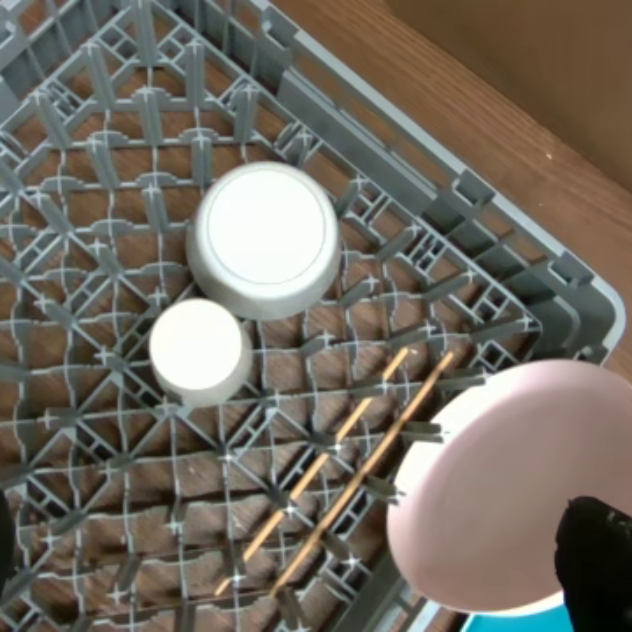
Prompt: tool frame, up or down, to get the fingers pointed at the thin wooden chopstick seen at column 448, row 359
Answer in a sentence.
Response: To aim directly at the thin wooden chopstick seen at column 448, row 359, the end effector must shift, in its own frame, down.

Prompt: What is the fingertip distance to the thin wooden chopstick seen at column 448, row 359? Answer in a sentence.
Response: The separation between the fingertips and the thin wooden chopstick seen at column 448, row 359 measures 0.409 meters.

